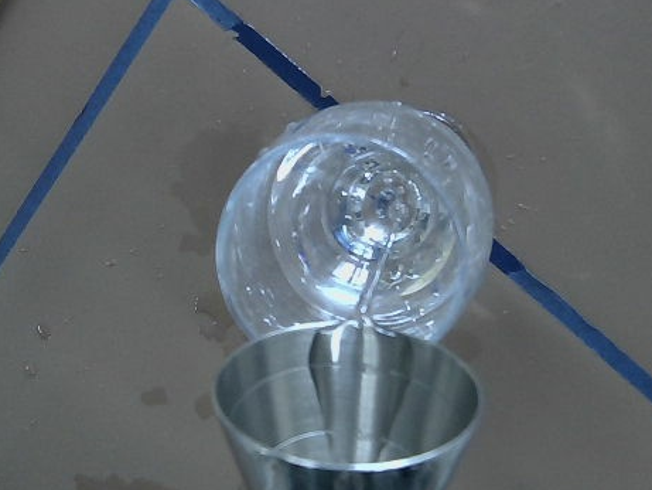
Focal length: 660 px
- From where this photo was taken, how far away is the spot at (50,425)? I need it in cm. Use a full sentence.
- The camera is separated from the spot at (50,425) by 43.5 centimeters.
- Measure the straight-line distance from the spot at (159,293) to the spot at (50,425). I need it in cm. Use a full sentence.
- The straight-line distance between the spot at (159,293) and the spot at (50,425) is 13.2 centimeters.
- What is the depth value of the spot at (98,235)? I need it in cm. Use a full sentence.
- In this image, the depth of the spot at (98,235) is roughly 39.7 centimeters.
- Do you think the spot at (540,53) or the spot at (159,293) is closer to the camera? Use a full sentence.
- In this photo, of the spot at (540,53) and the spot at (159,293), the one closer to the camera is the spot at (540,53).
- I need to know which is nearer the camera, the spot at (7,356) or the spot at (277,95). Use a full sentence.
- The spot at (7,356) and the spot at (277,95) differ in depth, and the closer of them is the spot at (277,95).
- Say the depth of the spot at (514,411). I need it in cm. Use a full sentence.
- The camera is separated from the spot at (514,411) by 36.3 centimeters.
